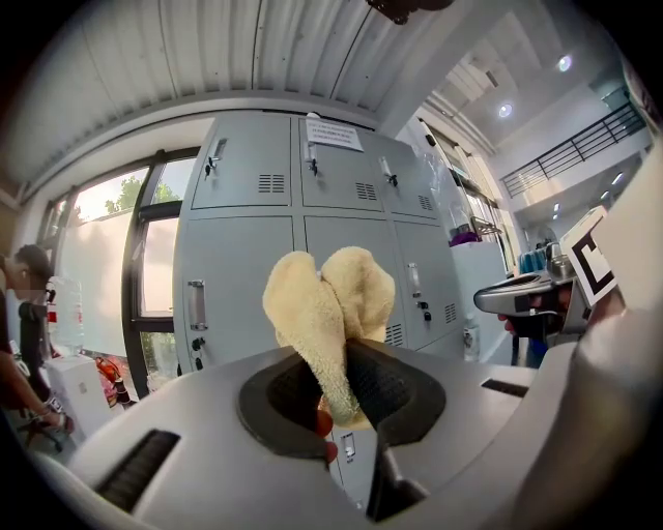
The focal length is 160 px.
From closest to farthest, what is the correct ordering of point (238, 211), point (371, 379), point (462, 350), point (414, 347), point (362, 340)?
point (371, 379), point (362, 340), point (238, 211), point (414, 347), point (462, 350)

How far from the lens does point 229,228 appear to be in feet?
1.039

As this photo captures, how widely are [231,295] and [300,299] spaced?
282 millimetres

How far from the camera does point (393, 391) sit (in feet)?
0.195

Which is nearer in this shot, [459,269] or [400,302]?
[400,302]

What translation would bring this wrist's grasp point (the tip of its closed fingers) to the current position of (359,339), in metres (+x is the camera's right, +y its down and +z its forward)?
(0.011, -0.002, -0.009)

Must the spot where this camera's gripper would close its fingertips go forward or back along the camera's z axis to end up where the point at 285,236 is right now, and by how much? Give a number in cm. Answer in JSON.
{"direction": "forward", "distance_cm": 24.7}

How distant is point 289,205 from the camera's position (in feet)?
1.233

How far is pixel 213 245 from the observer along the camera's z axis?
0.980 ft

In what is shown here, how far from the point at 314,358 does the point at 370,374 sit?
3.2cm

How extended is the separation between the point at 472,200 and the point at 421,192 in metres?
3.300

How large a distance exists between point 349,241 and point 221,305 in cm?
34.0

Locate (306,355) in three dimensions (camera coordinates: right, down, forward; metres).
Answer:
(-0.014, 0.049, 0.077)

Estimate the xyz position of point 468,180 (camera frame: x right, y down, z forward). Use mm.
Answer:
(3046, -1894, 2601)

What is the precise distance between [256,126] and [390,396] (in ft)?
2.251

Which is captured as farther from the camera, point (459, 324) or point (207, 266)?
point (459, 324)

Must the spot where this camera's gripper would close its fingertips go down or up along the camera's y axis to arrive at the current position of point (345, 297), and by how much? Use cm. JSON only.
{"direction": "up", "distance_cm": 3.1}

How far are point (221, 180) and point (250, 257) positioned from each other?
23.0cm

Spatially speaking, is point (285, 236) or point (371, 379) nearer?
point (371, 379)

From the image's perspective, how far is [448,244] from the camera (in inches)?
22.12

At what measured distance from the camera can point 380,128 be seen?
1252 mm

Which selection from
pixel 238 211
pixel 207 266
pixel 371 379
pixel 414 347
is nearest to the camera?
pixel 371 379

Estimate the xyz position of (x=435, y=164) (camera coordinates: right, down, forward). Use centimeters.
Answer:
(67.5, -66.4, 81.5)

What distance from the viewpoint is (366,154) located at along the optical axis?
515mm

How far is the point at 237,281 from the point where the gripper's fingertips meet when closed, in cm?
28.7

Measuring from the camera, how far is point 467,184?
99.15 inches

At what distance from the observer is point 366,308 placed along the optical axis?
0.379ft
